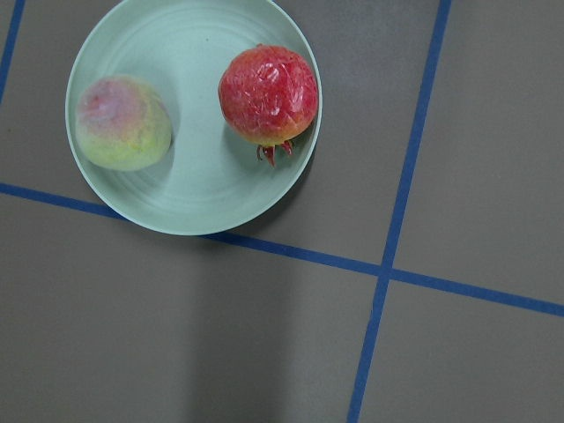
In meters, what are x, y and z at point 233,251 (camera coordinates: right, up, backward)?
(-0.045, -0.039, -0.379)

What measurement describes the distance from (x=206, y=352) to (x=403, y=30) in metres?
0.347

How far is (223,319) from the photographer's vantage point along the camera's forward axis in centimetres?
37.9

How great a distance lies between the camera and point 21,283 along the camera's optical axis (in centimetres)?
39.7

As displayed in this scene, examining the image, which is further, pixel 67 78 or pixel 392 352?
pixel 67 78

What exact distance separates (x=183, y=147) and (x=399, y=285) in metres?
0.234

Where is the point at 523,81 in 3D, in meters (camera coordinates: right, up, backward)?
(0.214, 0.114, -0.358)

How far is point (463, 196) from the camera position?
36.1 cm

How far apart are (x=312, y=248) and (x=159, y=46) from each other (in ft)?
0.782

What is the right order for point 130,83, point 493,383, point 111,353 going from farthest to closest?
point 111,353, point 493,383, point 130,83

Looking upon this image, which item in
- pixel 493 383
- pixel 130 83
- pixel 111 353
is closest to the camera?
pixel 130 83

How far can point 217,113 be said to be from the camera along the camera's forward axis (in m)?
0.377

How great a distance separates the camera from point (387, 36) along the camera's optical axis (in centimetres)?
37.0

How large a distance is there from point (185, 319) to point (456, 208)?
0.879ft

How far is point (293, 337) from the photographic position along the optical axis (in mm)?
372

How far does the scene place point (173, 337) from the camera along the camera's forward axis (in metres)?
0.382

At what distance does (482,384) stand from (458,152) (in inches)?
8.11

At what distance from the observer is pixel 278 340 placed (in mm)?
374

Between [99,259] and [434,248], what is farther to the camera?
[99,259]

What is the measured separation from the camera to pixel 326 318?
0.370 m

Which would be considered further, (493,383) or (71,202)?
(71,202)

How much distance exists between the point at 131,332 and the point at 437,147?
0.331m

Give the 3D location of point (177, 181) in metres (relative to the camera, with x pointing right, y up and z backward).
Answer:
(-0.097, 0.026, -0.378)
